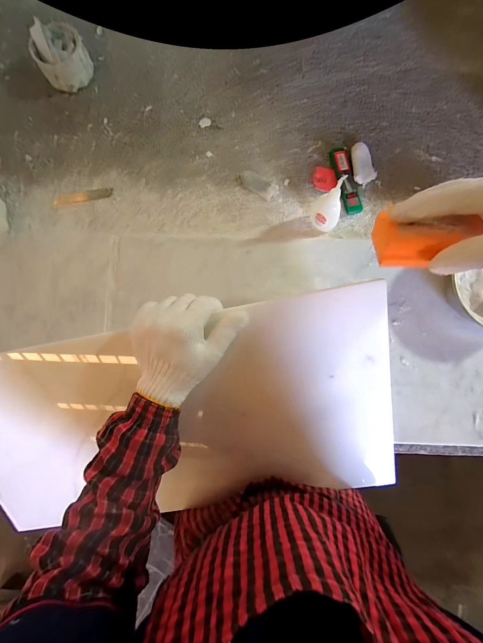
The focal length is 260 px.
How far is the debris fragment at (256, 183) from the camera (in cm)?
43.9
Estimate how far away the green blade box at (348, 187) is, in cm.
43.5
